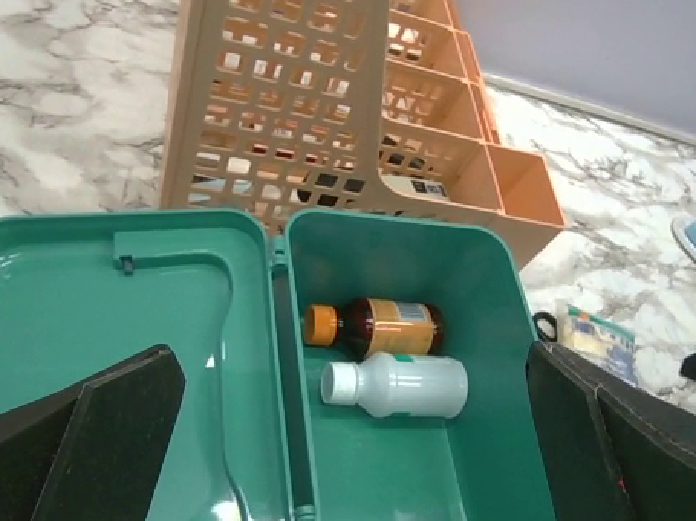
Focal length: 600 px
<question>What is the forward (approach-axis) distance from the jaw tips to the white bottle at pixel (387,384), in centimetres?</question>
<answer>Roughly 12.4 centimetres</answer>
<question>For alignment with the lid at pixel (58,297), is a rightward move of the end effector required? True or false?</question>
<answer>False</answer>
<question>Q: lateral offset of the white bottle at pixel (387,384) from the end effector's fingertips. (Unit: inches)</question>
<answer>0.5 inches right</answer>
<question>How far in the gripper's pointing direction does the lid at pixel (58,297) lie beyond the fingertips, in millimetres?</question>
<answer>Roughly 115 millimetres</answer>
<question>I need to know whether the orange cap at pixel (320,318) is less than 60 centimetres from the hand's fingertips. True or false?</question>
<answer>True</answer>
